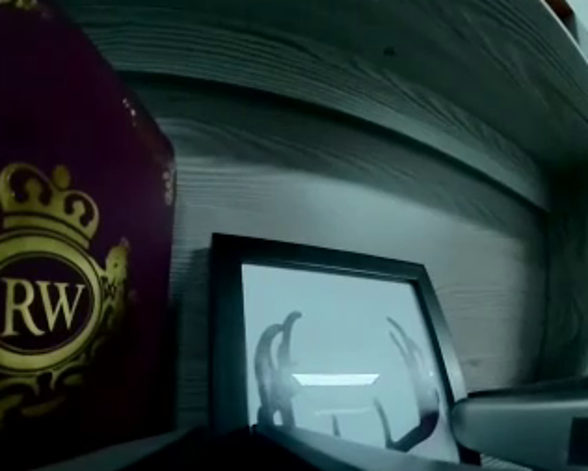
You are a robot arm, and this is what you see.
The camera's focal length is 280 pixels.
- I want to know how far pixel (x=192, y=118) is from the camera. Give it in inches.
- 6.4 in
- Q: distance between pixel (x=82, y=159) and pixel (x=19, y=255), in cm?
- 3.5 cm
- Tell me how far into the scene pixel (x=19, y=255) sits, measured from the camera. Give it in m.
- 0.043 m
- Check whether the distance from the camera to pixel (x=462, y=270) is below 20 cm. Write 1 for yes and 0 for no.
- 0
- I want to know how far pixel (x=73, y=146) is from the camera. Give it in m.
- 0.061 m
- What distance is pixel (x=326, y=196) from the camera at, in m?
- 0.191 m
